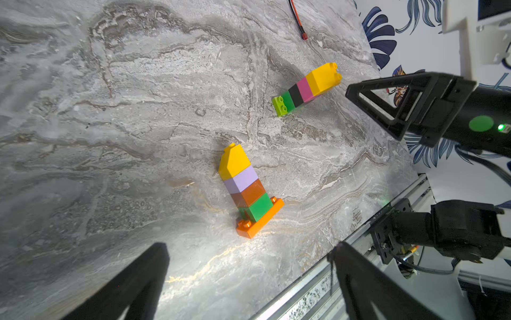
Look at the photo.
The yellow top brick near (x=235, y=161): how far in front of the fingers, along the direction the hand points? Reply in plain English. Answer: Close to 13.2 cm.
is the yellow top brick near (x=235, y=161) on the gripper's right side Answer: nope
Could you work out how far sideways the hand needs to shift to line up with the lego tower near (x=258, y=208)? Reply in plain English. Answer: 0.8 cm right.
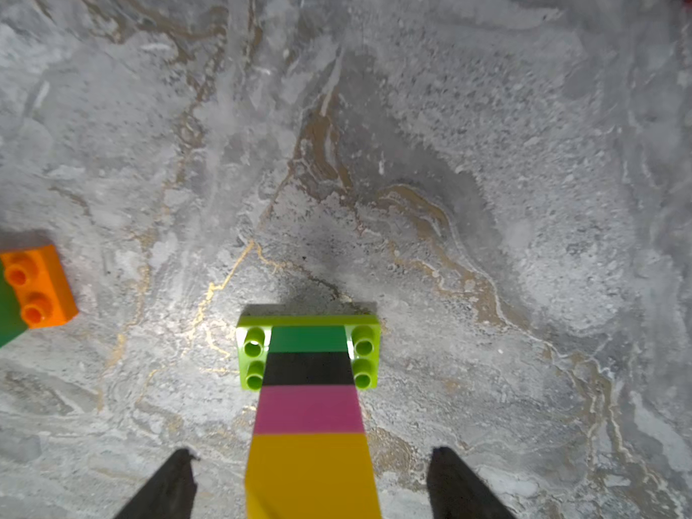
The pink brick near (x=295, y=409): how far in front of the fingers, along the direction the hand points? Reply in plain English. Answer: Close to 0.9 cm.
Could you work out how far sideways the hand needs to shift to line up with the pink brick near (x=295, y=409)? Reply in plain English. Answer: 0.7 cm left.
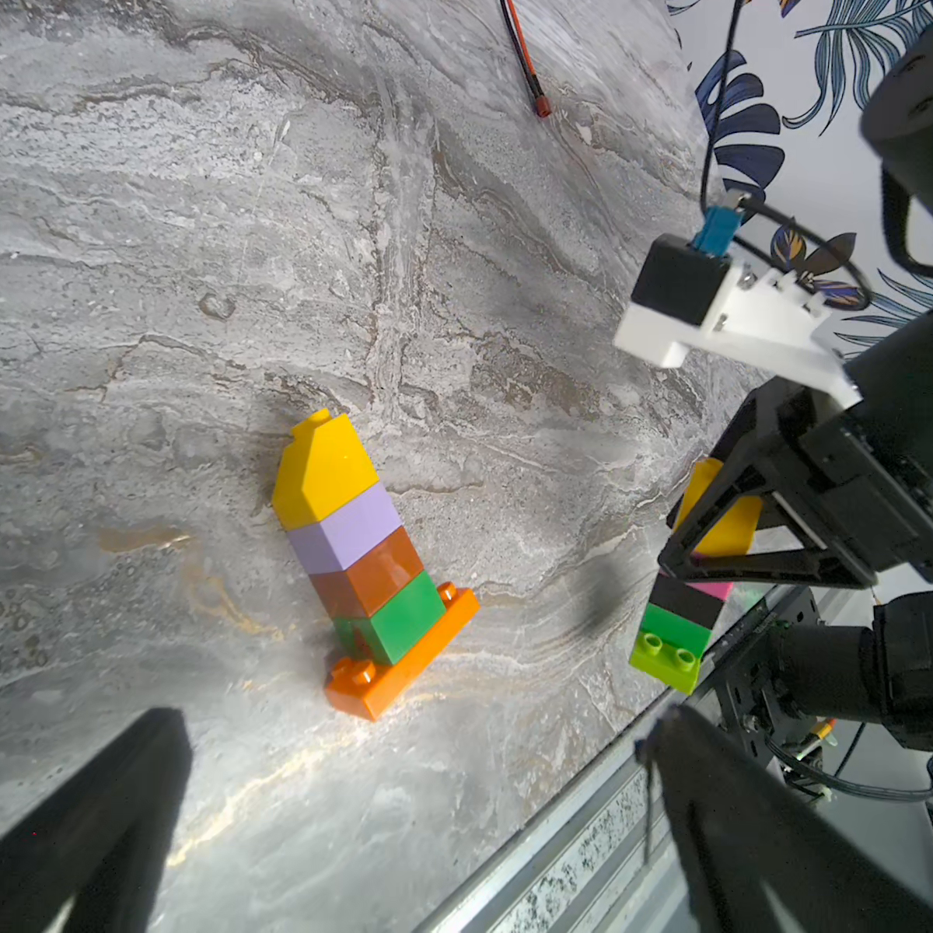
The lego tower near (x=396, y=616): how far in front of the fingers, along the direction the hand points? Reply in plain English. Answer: Close to 8.9 cm.
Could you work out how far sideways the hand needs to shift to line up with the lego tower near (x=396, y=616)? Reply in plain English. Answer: 1.1 cm left.
